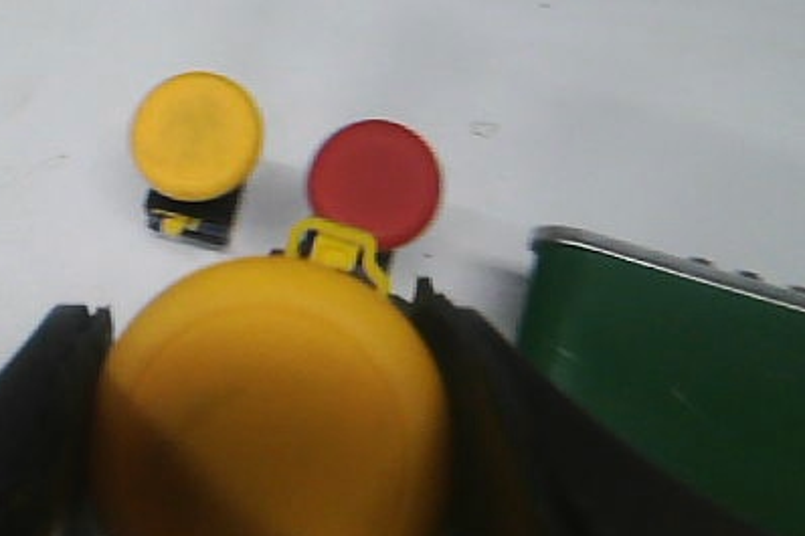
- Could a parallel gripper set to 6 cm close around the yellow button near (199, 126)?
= Yes
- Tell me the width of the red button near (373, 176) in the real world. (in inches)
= 1.4
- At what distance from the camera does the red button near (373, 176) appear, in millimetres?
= 278
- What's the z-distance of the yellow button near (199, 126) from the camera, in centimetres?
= 28.2
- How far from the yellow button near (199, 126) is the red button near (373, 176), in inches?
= 2.0
